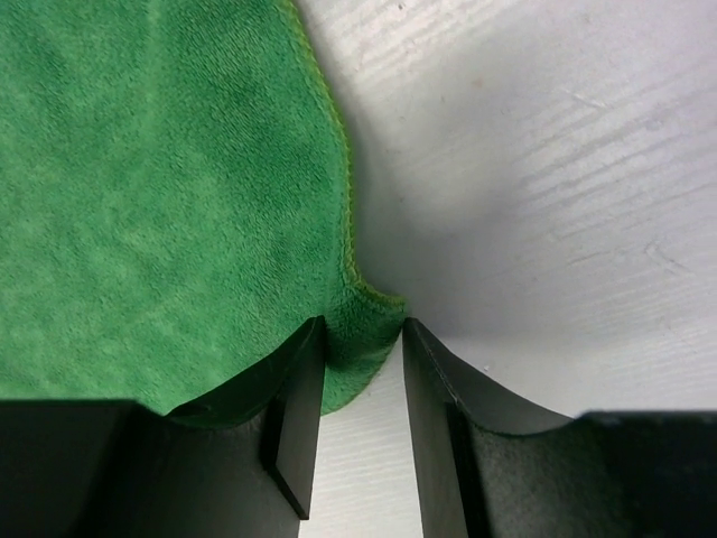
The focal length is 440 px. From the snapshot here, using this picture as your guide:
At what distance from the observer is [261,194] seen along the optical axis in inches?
5.49

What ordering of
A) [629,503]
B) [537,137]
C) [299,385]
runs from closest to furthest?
[629,503], [299,385], [537,137]

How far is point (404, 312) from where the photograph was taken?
14.8cm

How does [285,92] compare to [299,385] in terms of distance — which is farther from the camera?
[285,92]

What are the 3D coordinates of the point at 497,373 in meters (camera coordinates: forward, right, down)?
(0.151, 0.045, 0.034)

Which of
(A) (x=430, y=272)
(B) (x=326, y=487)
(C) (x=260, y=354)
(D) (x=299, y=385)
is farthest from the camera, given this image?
(B) (x=326, y=487)

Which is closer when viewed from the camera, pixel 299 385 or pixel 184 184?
pixel 299 385

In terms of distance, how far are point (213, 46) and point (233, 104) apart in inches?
0.63

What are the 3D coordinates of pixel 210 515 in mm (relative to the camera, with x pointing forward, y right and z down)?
(53, -19, 29)

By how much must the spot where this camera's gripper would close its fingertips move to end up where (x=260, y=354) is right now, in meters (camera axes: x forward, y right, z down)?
(0.019, -0.039, 0.012)

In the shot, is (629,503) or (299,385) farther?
(299,385)

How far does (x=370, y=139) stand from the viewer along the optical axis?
12.7 cm

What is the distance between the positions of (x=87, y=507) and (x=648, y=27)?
13.3cm

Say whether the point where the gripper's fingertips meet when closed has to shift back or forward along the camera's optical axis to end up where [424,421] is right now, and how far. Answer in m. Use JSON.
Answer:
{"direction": "back", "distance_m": 0.051}

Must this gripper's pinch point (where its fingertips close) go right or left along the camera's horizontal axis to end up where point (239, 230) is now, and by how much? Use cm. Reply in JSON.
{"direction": "left", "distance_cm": 4.1}

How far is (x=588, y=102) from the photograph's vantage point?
11.1cm

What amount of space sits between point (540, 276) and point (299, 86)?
8.9cm

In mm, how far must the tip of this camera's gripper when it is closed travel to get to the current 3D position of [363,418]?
45

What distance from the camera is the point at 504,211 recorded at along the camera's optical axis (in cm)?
12.7

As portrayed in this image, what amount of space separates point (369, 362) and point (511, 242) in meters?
0.063

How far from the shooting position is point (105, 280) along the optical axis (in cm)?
17.1

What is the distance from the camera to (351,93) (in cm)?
12.2

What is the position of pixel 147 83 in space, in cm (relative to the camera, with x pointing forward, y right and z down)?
(13.2, -6.6, -5.8)

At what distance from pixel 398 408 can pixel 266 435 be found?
0.107 m

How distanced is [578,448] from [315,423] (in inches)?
3.79

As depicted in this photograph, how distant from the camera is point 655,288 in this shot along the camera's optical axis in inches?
5.01

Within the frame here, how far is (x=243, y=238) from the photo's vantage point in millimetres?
148
